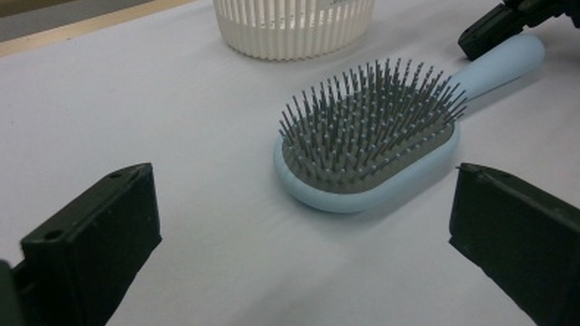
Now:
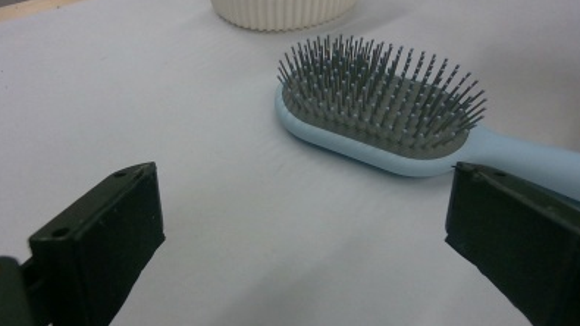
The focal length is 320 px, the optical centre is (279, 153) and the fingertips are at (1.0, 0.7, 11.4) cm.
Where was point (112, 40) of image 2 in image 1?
[121, 71]
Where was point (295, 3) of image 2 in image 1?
[306, 32]
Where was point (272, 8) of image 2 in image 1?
[282, 37]
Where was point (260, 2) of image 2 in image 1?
[270, 31]
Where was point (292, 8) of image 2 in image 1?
[303, 37]
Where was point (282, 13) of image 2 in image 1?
[292, 43]
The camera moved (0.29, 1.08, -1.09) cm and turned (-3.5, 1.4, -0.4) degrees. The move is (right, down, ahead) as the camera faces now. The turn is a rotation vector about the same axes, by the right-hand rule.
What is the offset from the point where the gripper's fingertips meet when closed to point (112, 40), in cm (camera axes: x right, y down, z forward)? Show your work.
In image 1: (121, 71)
Lens distortion: small
Corrected for the turn = (121, 71) rotated by (3.5, -1.4, 0.4) degrees = (109, 47)
Disparity in y = 47 - 40 = 7 px, too small to triangulate
Depth ≈ 27.5 cm
Right of the camera ≈ -14.5 cm
Down from the camera ≈ -9.8 cm
From the fingertips = (right, down, depth) - fingertips = (-14.5, -9.8, 27.5) - (1.0, 0.7, 11.4) = (-15.5, -10.5, 16.1) cm
Would closing now pinch that exact spot? no
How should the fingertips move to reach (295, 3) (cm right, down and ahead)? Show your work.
In image 1: (306, 32)
Lens distortion: small
Corrected for the turn = (306, 32) rotated by (3.5, -1.4, 0.4) degrees = (300, 10)
Disparity in y = 10 - 3 = 7 px, too small to triangulate
Depth ≈ 25.4 cm
Right of the camera = (x - centre x) × depth / focal length = (295 - 279) × 25.4 / 320 = 1.3 cm
Down from the camera = (y - centre y) × depth / focal length = (3 - 153) × 25.4 / 320 = -11.9 cm
From the fingertips = (right, down, depth) - fingertips = (1.3, -11.9, 25.4) - (1.0, 0.7, 11.4) = (0.3, -12.6, 14.0) cm
Would closing now pinch that exact spot? no
